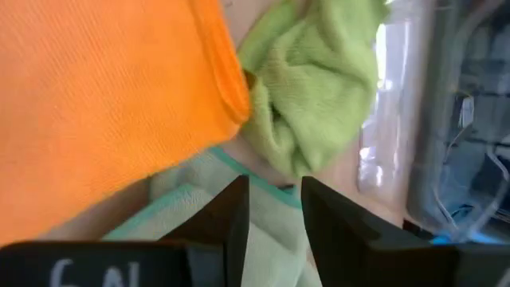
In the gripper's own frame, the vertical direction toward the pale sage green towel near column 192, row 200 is down.
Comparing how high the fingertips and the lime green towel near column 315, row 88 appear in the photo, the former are lower.
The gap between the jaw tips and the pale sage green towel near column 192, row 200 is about 0.07 m.
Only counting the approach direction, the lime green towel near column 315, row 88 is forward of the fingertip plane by 0.09 m.
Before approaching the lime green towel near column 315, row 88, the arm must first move 0.03 m to the right and 0.03 m up.
